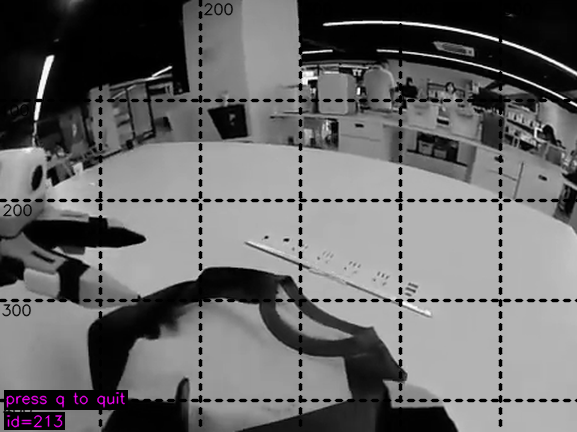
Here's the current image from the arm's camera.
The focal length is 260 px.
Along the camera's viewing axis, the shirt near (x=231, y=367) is eight inches out.
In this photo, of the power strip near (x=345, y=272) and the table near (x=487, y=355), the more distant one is the power strip.
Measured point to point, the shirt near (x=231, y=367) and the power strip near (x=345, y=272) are eight inches apart.
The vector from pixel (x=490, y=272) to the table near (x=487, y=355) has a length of seven inches.
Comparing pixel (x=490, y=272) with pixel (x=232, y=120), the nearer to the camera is pixel (x=490, y=272).
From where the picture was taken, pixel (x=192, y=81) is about one hundred eleven inches away.
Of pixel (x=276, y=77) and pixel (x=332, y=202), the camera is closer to pixel (x=332, y=202).
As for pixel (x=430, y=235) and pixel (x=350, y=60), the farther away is pixel (x=350, y=60).
